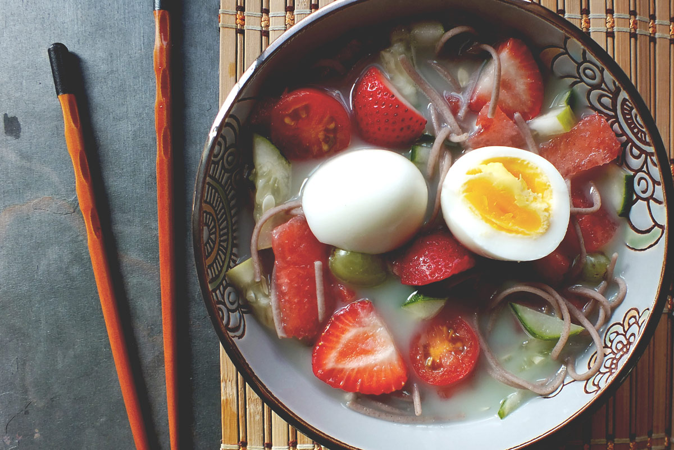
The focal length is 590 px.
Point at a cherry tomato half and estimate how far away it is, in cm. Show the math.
Pixel: (309, 125)
Opposite edges: (271, 121), (350, 128)
Span in the image = sqrt((350 - 271)**2 + (128 - 121)**2) = 79 px
True span ~ 3.4 cm
Distance from the camera = focal length * true span / span in the image = 590 * 3.4 / 79 = 25.4 cm
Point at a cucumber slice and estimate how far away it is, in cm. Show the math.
Pixel: (269, 184)
Opposite edges: (267, 139), (269, 246)
Span in the image = sqrt((269 - 267)**2 + (246 - 139)**2) = 107 px
True span ~ 4.5 cm
Distance from the camera = focal length * true span / span in the image = 590 * 4.5 / 107 = 24.8 cm
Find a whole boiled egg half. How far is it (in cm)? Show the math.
Pixel: (506, 203)
Opposite edges: (444, 181), (567, 226)
Span in the image = sqrt((567 - 444)**2 + (226 - 181)**2) = 131 px
True span ~ 5.2 cm
Distance from the camera = focal length * true span / span in the image = 590 * 5.2 / 131 = 23.4 cm
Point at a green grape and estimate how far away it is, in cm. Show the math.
Pixel: (357, 268)
Opposite edges: (329, 260), (385, 275)
Span in the image = sqrt((385 - 329)**2 + (275 - 260)**2) = 58 px
True span ~ 2.4 cm
Distance from the camera = focal length * true span / span in the image = 590 * 2.4 / 58 = 24.4 cm
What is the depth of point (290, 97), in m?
0.243
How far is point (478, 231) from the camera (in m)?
0.231
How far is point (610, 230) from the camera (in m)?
0.252
